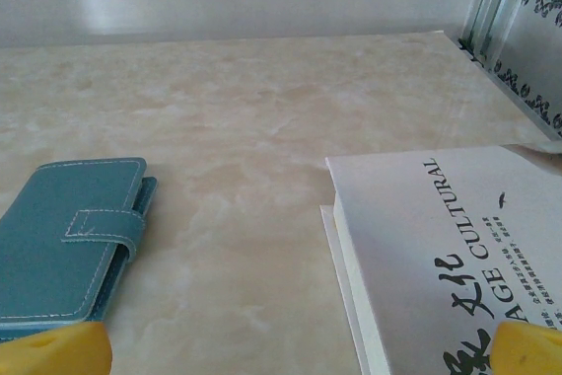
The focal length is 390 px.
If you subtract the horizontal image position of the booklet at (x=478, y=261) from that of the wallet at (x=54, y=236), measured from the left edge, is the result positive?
no
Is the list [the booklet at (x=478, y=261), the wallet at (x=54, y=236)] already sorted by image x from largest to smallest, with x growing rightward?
yes
